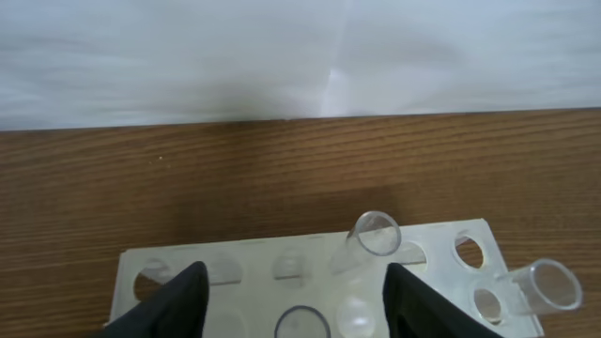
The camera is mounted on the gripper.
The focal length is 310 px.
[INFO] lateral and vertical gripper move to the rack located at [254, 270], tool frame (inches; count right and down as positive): (-0.8, 1.2)
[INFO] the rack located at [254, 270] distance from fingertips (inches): 1.9
